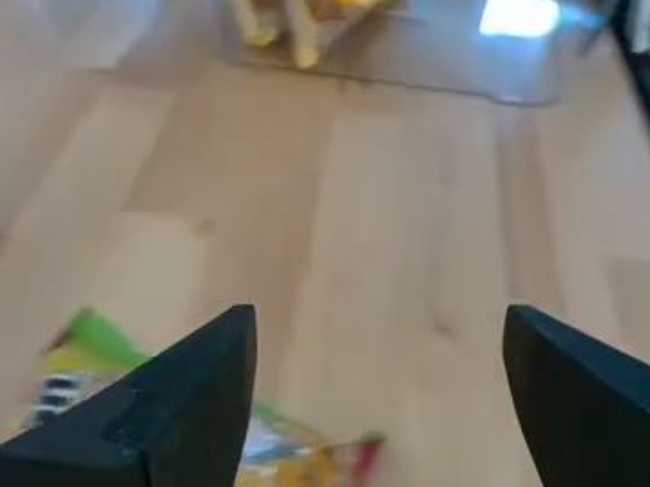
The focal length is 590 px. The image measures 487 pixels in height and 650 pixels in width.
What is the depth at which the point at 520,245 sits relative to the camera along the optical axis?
285 millimetres

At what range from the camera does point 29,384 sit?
0.233m

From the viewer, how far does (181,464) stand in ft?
0.227

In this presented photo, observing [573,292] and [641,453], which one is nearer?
[641,453]

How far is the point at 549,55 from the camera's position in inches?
15.58

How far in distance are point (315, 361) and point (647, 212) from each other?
0.627ft

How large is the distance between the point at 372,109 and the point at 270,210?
0.101 m

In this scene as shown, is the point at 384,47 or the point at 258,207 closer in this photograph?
the point at 258,207

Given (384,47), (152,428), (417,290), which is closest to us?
(152,428)

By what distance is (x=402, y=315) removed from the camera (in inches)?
10.12

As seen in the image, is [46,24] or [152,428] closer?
[152,428]

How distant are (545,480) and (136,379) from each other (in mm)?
63

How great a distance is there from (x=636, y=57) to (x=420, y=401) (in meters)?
0.302

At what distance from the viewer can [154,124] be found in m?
0.333

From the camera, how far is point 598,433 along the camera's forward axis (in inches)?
2.98

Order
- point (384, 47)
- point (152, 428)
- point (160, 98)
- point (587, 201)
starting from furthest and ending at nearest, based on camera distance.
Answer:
point (384, 47) > point (160, 98) > point (587, 201) > point (152, 428)

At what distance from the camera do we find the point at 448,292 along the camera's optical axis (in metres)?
0.266

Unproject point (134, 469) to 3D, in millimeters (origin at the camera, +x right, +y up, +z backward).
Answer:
(-18, -22, -57)

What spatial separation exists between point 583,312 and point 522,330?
184 mm

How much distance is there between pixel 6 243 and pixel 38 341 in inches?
2.35

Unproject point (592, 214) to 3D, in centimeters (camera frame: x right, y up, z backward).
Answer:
(13.7, 1.5, -30.0)

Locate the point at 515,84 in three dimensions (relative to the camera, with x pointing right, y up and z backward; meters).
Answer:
(0.121, 0.102, -0.371)

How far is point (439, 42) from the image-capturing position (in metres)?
0.399
